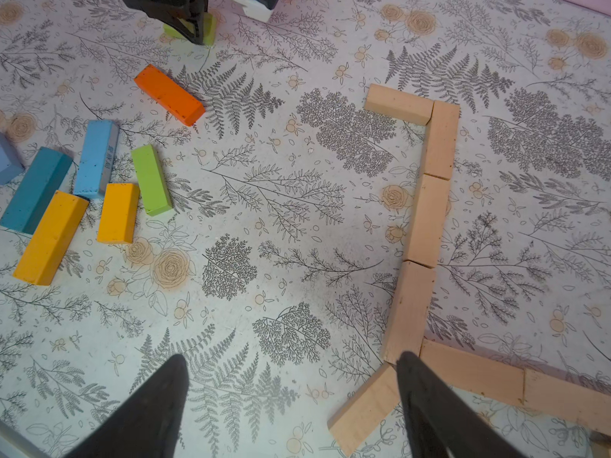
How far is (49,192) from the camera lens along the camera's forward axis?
269 millimetres

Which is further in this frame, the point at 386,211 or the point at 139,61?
the point at 139,61

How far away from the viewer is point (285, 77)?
0.324 m

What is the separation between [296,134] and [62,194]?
26.5 cm

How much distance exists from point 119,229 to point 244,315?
0.154 meters

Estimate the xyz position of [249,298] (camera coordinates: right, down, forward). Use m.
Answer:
(-0.057, 0.066, 0.260)

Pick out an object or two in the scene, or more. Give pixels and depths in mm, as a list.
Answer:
- light blue block (93, 158): 274 mm

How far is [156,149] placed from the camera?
0.294 metres

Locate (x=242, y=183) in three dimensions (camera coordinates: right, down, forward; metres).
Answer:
(-0.073, -0.049, 0.288)

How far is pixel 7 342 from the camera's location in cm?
24.0

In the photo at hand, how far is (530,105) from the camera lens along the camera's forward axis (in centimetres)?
32.6

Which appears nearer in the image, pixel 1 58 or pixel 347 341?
pixel 347 341

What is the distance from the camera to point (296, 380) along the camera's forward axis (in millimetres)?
245

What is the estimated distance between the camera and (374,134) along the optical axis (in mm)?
309

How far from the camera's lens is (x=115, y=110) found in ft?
1.001

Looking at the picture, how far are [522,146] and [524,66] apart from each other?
0.110m

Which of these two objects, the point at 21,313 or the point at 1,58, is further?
the point at 1,58

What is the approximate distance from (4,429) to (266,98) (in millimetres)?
407
